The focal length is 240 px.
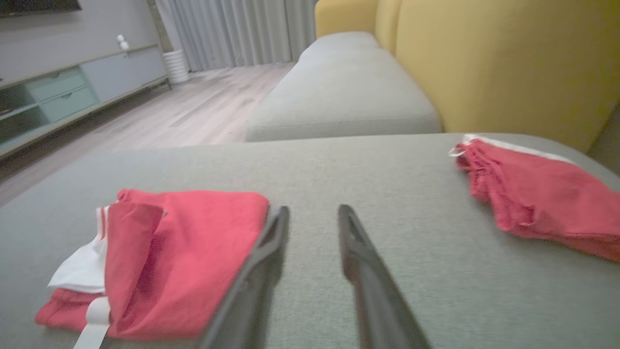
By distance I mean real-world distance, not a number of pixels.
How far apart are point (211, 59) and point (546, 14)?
411.5cm

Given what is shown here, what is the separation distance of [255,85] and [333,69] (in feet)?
5.878

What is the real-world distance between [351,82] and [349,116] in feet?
0.822

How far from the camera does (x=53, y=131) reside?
165.0 cm

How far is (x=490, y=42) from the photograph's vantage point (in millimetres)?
461

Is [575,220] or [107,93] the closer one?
[575,220]

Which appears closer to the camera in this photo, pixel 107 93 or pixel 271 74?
pixel 107 93

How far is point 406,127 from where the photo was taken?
0.621 meters

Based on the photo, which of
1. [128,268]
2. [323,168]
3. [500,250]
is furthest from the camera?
[323,168]

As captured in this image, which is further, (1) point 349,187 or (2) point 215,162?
(2) point 215,162

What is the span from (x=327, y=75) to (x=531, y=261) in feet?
2.891

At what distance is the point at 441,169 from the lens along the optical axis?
333 mm

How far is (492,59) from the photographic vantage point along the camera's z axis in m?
0.466

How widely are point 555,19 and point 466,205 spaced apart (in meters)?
0.429

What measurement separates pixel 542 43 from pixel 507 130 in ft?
0.568

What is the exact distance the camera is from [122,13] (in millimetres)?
2454

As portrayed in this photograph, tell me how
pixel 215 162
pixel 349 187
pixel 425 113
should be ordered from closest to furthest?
pixel 349 187
pixel 215 162
pixel 425 113

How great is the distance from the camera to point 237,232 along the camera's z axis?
0.236 m

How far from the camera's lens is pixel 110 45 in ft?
7.701

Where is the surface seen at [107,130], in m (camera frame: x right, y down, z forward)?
(-1.679, -0.526, 1.929)

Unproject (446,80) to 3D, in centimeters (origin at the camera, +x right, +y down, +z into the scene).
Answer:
(37.1, -30.8, 64.0)

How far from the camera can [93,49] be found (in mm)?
2182

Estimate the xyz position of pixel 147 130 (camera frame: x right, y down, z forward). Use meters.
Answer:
(-1.243, -0.483, 1.794)
